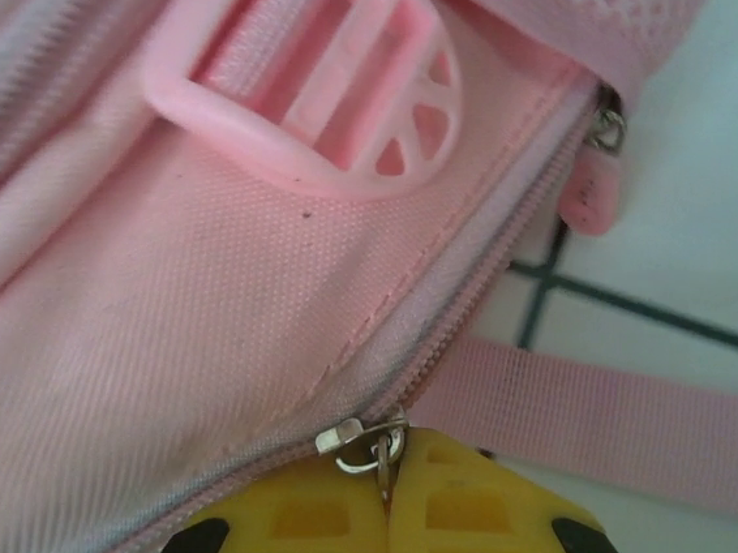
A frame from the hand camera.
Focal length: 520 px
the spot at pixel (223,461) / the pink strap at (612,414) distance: 91 mm
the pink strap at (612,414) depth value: 119 mm
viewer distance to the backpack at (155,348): 68 mm
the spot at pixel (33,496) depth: 65 mm
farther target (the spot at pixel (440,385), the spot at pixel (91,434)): the spot at pixel (440,385)
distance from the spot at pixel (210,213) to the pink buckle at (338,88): 25 mm
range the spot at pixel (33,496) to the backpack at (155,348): 24 mm
